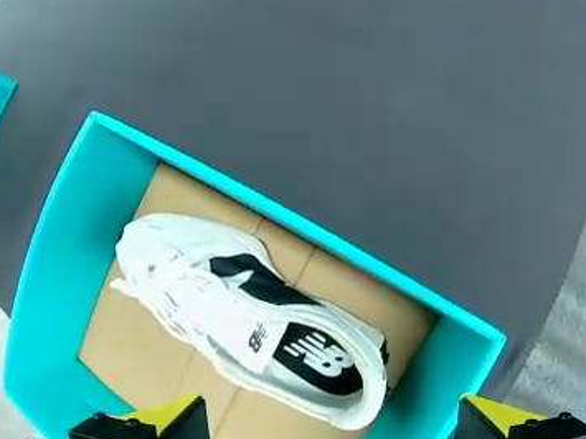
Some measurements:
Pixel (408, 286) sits 0.21 m from the camera.
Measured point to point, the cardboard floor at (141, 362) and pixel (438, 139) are 0.43 m apart.
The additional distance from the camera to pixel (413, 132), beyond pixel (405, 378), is 0.05 m.
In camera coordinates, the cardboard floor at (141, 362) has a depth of 0.36 m.
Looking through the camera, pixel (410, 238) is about 0.35 m away.
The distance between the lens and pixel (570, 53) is 0.35 m.
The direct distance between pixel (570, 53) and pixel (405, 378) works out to 0.52 m.
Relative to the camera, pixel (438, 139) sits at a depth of 0.36 m.
